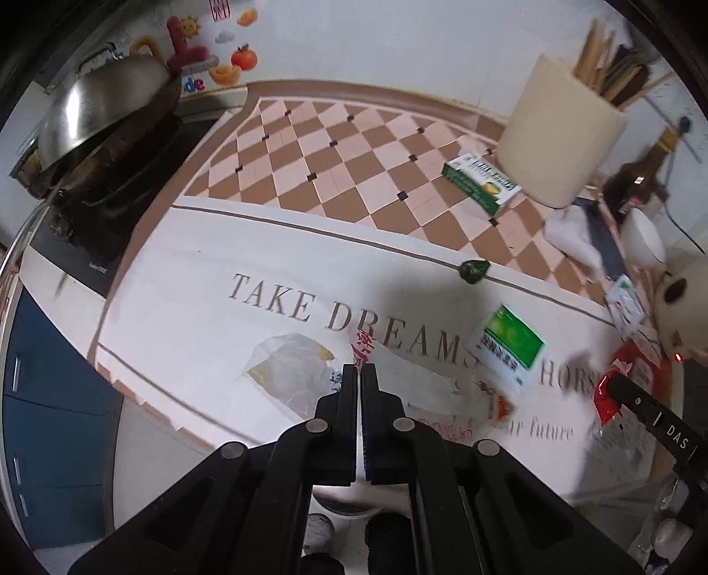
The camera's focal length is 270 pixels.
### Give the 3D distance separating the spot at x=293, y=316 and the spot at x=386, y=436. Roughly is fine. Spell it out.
One hundred ninety-five millimetres

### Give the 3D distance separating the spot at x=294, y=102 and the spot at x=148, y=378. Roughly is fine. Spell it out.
Five hundred thirteen millimetres

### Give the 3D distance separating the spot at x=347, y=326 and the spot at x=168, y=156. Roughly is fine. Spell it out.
Four hundred eight millimetres

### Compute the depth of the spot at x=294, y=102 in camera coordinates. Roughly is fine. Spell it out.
Four hundred seven millimetres

